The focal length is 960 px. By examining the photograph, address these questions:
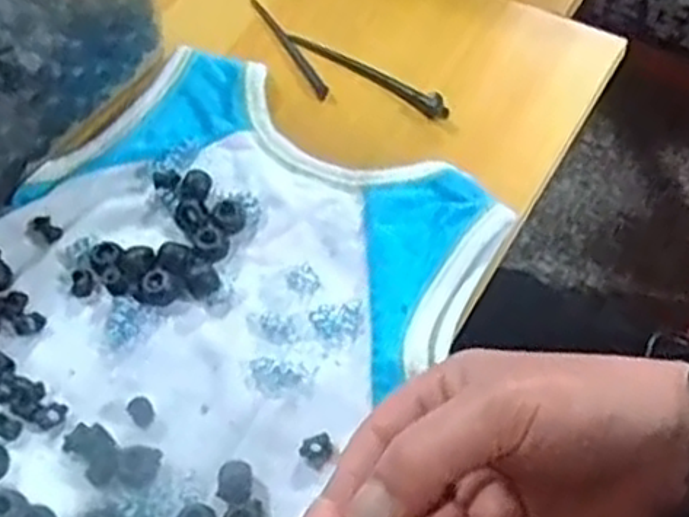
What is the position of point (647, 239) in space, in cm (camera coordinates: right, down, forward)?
(32.7, -2.0, 102.6)

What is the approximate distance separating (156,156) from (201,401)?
0.418 ft

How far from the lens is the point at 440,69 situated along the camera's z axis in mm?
477

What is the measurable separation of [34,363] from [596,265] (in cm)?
73.1

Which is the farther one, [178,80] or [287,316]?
[178,80]

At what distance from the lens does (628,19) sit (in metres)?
1.088

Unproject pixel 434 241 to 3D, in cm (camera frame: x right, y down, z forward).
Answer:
(4.0, -0.8, 42.5)

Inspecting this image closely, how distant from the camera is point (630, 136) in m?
1.162

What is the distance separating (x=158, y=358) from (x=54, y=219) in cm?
9.1

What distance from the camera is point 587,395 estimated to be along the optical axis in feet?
1.047

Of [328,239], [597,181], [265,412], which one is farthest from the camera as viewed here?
[597,181]

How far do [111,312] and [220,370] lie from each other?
55 millimetres

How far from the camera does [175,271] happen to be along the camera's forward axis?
0.421m

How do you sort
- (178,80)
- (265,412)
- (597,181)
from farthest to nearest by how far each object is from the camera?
(597,181)
(178,80)
(265,412)

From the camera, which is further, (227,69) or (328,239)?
(227,69)

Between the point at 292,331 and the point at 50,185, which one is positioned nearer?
the point at 292,331

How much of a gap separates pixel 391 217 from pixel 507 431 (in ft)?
0.487

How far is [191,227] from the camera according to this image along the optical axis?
431 mm

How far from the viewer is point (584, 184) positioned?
107.9cm

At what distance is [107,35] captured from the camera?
0.451 m

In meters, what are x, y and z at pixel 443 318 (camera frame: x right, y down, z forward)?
(0.042, 0.025, 0.408)

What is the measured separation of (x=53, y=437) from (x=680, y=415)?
0.241 m

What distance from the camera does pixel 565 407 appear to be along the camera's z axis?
0.314 m
